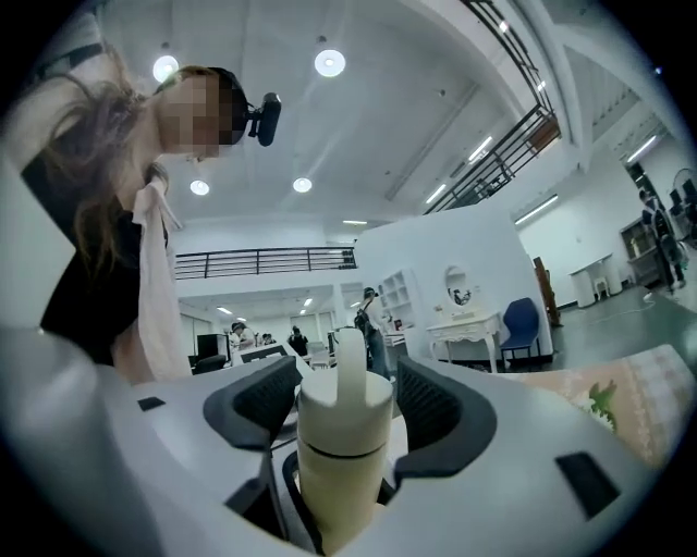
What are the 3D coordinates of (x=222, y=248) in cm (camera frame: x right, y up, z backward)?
(-394.4, 84.7, -449.0)

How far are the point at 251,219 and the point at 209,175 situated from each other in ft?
6.712

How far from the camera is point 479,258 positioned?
6.161 feet

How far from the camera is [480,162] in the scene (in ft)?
8.579

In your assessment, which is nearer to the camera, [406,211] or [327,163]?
[327,163]

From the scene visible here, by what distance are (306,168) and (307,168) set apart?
3.5 centimetres

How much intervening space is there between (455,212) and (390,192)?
16.124 feet

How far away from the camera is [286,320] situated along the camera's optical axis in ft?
27.770

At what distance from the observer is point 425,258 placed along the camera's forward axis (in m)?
2.759

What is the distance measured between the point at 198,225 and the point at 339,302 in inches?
223.90

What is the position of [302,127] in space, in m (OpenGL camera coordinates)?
(-1.167, 3.906, -3.402)

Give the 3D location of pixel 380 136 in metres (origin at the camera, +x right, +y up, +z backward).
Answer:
(1.031, 4.178, -4.024)

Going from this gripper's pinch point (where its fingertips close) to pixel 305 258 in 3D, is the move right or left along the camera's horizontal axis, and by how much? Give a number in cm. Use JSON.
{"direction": "left", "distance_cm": 130.0}

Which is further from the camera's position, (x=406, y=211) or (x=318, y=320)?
(x=318, y=320)

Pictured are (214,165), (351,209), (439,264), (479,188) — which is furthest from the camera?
(351,209)

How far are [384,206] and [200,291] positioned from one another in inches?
297.44

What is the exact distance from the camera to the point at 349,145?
417.0cm

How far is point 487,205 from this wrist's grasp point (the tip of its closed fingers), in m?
2.698

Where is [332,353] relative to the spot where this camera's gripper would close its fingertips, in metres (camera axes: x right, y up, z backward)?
(-0.306, -1.740, -3.444)

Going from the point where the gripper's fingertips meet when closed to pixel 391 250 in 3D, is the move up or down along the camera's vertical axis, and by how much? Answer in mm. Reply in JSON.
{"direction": "up", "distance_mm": 606}

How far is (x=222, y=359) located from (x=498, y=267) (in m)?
2.925

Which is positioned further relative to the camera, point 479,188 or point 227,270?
point 227,270

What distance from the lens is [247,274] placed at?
4218mm

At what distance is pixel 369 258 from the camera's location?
448.1 centimetres

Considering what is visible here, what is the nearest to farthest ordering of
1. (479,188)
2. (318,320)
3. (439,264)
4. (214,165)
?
(439,264) → (479,188) → (214,165) → (318,320)

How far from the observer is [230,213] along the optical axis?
16.796 ft

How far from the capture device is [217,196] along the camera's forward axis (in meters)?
4.595
